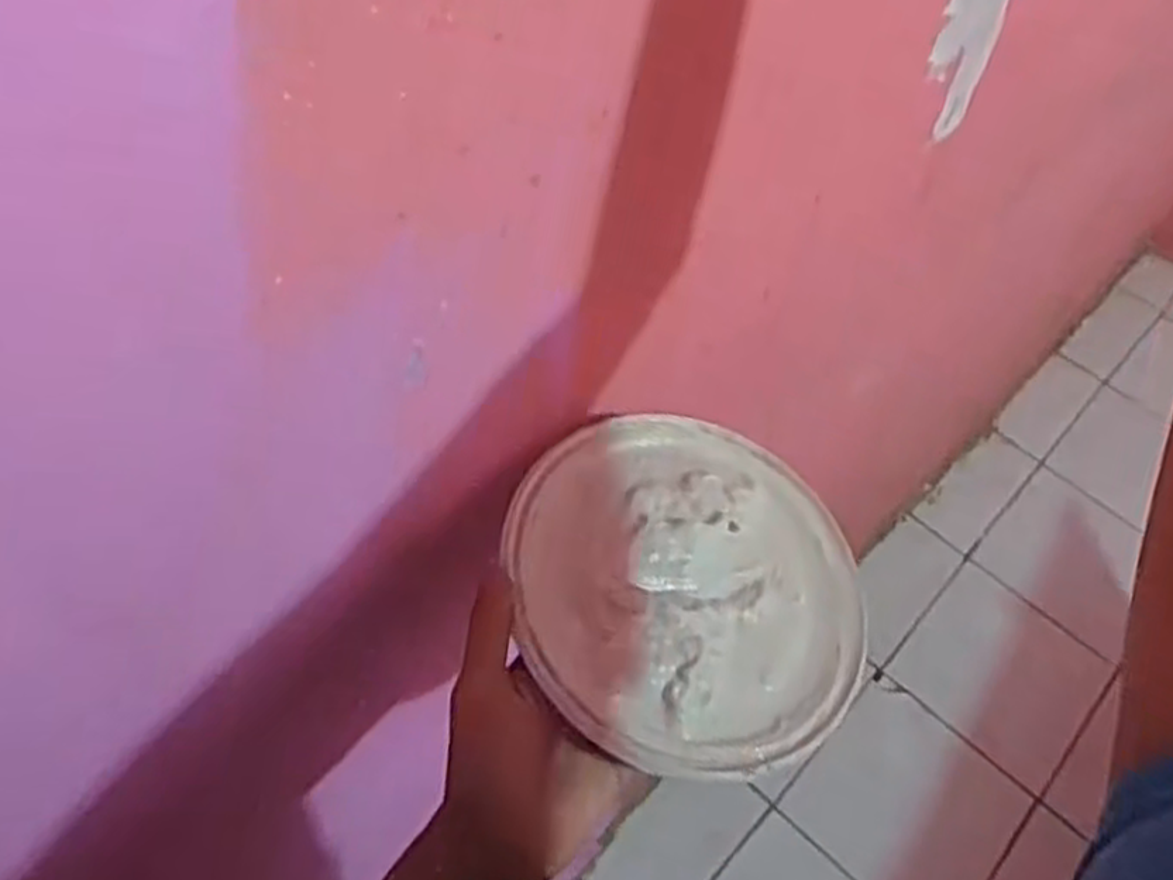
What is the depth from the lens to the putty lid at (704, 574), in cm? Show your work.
Edges: (512, 595), (863, 597)
Real size across the view ≈ 16.4 cm
Apparent size = √((863 − 512)² + (597 − 595)²) = 351 px
Focal length ≈ 1050 px
Distance from the camera = focal length × real size ÷ apparent size = 1050 × 16.4 ÷ 351 = 49.1 cm
